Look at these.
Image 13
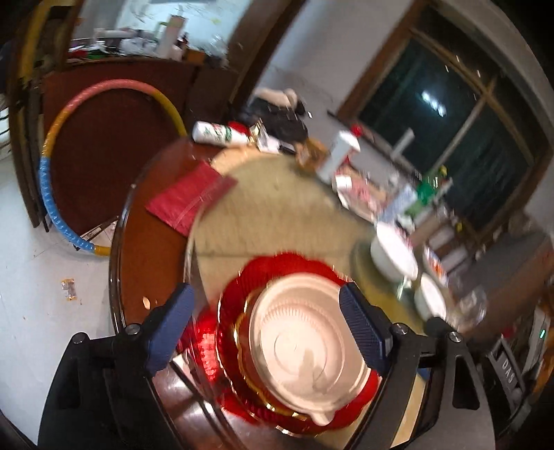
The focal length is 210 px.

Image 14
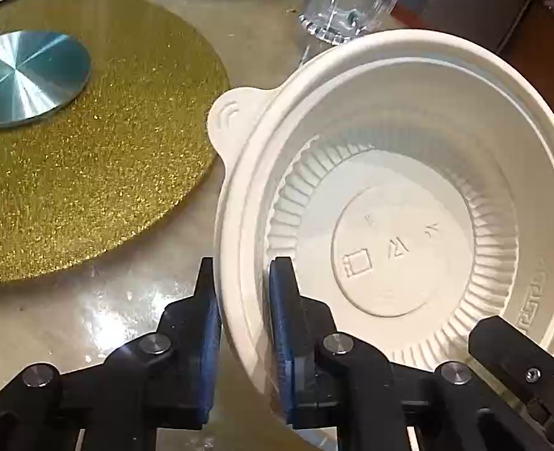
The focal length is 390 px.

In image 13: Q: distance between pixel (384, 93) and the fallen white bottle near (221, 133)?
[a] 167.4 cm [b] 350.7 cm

a

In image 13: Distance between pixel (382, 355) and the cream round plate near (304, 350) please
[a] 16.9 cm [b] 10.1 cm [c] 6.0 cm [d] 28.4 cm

a

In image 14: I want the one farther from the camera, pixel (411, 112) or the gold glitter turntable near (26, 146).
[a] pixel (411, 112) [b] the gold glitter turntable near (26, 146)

b

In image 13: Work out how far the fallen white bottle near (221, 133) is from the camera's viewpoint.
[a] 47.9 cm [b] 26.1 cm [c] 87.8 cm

a

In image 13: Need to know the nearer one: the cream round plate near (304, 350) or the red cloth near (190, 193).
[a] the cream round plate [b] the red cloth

a

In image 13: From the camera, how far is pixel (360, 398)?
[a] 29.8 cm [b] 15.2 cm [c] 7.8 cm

b

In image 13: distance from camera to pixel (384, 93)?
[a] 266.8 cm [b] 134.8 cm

b

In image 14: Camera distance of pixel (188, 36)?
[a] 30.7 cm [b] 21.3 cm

a

